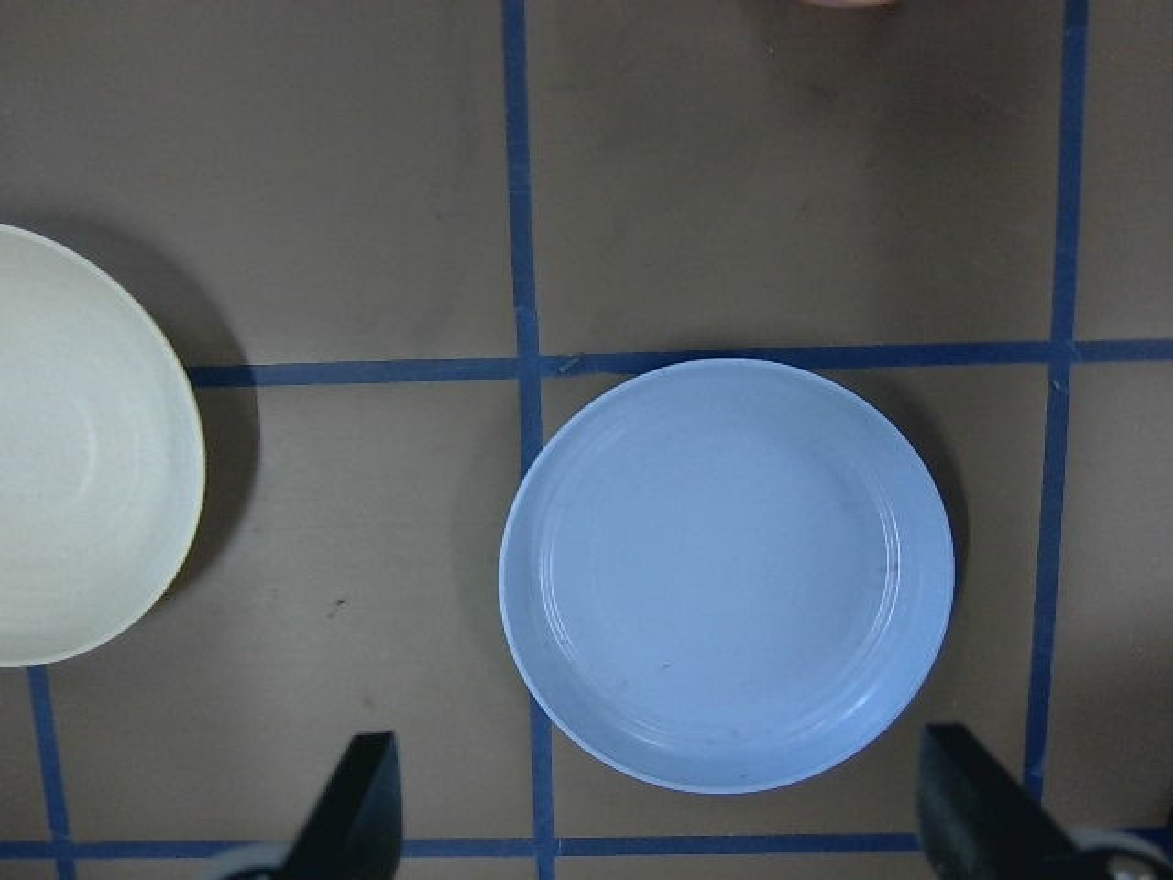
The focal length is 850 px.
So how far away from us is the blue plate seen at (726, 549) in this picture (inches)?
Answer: 15.6 inches
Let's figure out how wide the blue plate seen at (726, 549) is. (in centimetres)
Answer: 20.2 centimetres
